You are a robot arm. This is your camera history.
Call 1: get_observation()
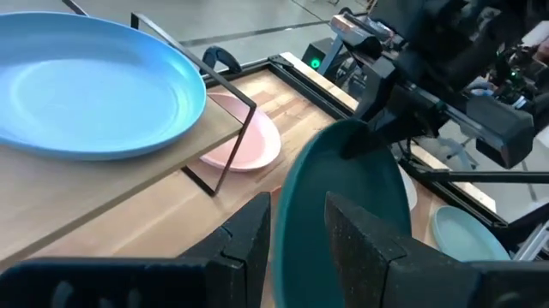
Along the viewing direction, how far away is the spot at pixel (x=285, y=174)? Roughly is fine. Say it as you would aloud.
five hundred twenty-one millimetres
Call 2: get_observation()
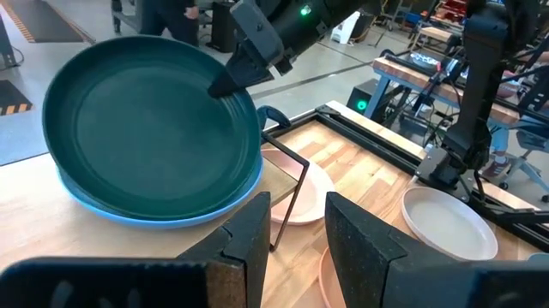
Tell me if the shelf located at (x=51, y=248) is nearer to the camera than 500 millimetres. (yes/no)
yes
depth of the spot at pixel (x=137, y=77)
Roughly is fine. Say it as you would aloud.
two hundred ninety-four millimetres
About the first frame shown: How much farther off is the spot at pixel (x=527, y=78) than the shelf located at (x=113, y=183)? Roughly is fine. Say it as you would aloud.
one thousand two hundred thirty millimetres
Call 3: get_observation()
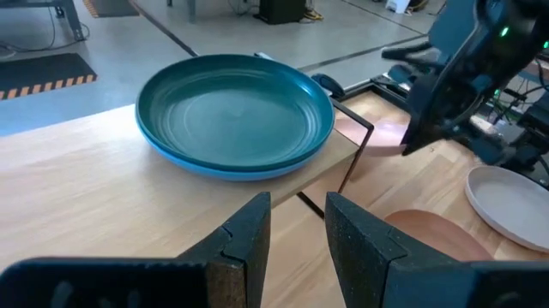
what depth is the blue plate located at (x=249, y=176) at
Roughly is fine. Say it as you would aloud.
two hundred thirty millimetres
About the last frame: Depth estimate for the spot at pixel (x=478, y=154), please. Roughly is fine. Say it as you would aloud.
three hundred seventeen millimetres
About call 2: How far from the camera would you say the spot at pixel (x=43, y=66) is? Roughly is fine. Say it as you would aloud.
two thousand three hundred fifty-nine millimetres
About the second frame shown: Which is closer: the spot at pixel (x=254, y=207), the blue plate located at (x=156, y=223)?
the spot at pixel (x=254, y=207)
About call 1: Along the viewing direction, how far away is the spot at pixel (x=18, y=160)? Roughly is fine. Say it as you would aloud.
one hundred ninety-eight millimetres
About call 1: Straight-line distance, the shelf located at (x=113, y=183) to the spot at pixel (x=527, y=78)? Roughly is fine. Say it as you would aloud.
one thousand nine hundred fifty millimetres
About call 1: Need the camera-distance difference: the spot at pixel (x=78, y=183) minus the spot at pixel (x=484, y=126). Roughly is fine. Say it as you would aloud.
thirty-five millimetres
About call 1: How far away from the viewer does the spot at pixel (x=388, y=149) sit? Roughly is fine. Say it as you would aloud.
two hundred sixty-seven millimetres
